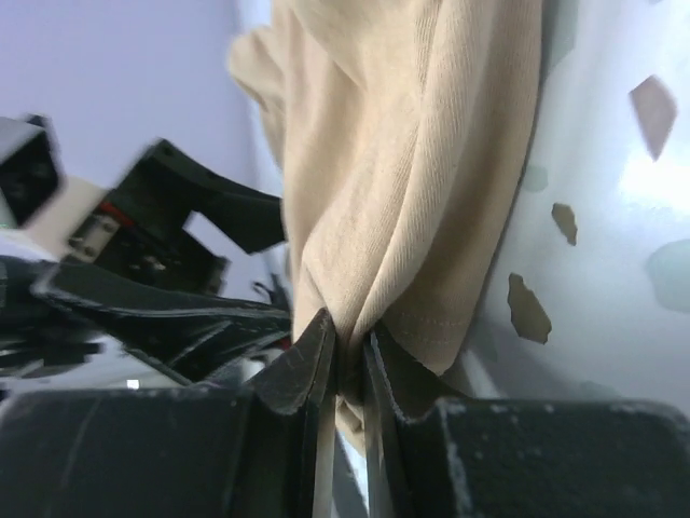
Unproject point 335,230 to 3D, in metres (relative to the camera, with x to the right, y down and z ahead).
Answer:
(-0.006, -0.011, 0.135)

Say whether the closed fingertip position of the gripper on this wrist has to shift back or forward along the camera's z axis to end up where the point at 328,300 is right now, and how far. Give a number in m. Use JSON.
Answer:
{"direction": "back", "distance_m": 0.019}

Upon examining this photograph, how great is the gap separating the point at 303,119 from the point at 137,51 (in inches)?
24.34

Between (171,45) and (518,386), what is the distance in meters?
0.730

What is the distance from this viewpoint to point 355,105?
159 millimetres

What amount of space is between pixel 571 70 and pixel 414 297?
7.1cm

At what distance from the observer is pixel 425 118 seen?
0.331 ft

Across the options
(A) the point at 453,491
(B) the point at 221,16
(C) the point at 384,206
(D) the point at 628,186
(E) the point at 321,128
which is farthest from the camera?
(B) the point at 221,16

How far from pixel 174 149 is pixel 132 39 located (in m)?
0.500

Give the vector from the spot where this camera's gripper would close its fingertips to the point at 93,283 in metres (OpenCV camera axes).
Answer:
(-0.127, -0.009, 0.057)

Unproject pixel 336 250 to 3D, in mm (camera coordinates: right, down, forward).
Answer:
(-5, -5, 133)

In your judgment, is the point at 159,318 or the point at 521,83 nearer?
the point at 521,83

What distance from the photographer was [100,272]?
212 mm

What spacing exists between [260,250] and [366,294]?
0.675ft

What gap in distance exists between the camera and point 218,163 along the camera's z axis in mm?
756

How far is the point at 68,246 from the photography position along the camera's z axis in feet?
0.728

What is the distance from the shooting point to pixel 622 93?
8.1 centimetres

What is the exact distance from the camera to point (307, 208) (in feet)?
0.598

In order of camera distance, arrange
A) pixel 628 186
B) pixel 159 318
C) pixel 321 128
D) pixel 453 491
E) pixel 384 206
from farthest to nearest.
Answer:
pixel 159 318 > pixel 321 128 > pixel 384 206 > pixel 628 186 > pixel 453 491

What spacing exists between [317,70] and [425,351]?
11.8cm

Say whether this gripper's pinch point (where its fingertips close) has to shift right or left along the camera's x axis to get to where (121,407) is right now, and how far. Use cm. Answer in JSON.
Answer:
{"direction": "left", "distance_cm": 1.7}

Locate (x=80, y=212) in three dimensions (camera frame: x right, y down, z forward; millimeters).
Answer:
(-150, -29, 230)

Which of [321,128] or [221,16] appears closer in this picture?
[321,128]

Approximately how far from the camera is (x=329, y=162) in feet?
0.569

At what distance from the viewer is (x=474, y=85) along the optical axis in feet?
0.316

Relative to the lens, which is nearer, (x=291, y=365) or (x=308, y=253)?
(x=291, y=365)

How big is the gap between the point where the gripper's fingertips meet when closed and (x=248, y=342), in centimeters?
10.7
